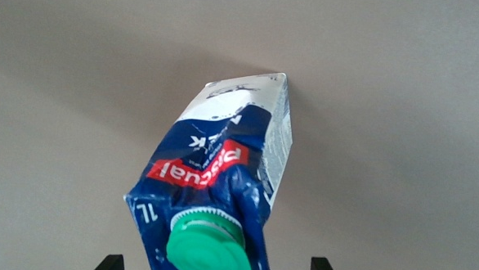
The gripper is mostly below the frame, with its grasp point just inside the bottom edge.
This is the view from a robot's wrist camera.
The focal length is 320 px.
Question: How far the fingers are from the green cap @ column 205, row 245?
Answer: About 51 mm.

